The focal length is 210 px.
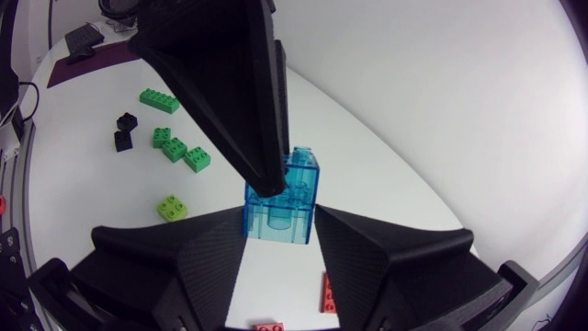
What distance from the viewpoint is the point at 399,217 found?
0.404 meters

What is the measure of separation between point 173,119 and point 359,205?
16.12 inches

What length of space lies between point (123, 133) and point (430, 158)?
784 mm

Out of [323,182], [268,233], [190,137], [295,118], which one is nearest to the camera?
[268,233]

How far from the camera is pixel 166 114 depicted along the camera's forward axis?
0.378 metres

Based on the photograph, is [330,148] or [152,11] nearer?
[152,11]

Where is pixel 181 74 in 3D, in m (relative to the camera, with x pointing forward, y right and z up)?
(0.061, -0.036, 0.028)

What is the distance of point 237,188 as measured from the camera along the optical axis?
12.73 inches

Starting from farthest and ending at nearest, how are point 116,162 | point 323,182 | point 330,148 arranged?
point 330,148 → point 323,182 → point 116,162

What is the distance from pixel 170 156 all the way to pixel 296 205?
288 millimetres

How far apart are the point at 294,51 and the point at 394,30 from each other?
1.322 ft

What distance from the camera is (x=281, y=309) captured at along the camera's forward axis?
0.693 ft

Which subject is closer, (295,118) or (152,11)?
(152,11)

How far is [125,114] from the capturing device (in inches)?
11.92

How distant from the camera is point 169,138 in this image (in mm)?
314

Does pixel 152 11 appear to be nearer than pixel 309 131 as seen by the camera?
Yes

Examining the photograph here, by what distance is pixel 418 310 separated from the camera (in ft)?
0.079

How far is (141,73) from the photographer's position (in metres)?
0.450

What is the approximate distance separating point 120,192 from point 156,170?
2.81 inches

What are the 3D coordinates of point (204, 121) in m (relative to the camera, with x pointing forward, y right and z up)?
(0.065, -0.027, 0.011)

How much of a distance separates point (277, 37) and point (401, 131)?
0.614 metres

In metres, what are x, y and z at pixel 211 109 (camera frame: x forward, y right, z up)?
(0.066, -0.025, 0.015)

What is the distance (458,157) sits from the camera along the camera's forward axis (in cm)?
47.9
